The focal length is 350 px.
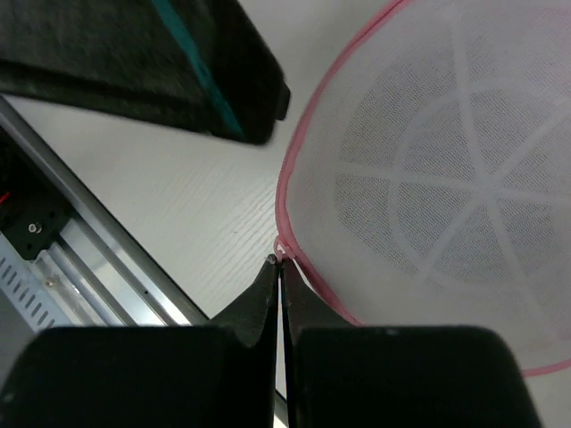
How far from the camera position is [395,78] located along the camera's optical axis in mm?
248

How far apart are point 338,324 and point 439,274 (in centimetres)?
19.3

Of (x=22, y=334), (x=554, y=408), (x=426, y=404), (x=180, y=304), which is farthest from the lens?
(x=22, y=334)

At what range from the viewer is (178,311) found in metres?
0.30

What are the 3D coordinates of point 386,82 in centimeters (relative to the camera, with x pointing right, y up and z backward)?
(7.4, 9.5, -25.0)

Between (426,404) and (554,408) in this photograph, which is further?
(554,408)

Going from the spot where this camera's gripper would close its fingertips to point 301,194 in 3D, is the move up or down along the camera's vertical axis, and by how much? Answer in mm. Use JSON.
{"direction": "up", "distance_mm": 37}

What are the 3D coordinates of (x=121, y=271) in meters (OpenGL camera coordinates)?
(-0.146, -0.051, -0.313)

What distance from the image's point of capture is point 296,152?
0.28 metres

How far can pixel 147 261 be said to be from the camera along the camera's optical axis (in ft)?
1.01

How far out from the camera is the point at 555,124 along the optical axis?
0.730ft

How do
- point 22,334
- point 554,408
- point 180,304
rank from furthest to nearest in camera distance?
1. point 22,334
2. point 180,304
3. point 554,408

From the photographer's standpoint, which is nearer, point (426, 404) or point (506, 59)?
point (426, 404)

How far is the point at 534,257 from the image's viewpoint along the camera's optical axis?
0.745 feet

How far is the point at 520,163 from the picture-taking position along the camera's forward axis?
229 millimetres

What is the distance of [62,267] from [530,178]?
39.6 cm

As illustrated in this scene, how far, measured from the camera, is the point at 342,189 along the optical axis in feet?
0.88

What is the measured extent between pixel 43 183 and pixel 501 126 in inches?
15.30

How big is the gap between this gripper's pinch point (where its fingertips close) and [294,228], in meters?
0.13

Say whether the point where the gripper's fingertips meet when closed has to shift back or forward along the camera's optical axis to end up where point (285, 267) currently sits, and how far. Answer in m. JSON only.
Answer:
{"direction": "back", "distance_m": 0.019}

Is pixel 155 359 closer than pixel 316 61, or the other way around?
pixel 155 359

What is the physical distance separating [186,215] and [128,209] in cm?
6.0

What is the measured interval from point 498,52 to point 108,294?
363 mm

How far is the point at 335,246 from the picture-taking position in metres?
0.27

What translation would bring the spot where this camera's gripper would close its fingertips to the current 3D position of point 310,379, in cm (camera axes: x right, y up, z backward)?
(0.4, 0.5, 11.7)

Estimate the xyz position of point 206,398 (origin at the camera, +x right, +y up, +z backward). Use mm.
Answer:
(-7, -16, -31)

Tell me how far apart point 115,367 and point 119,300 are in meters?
0.32
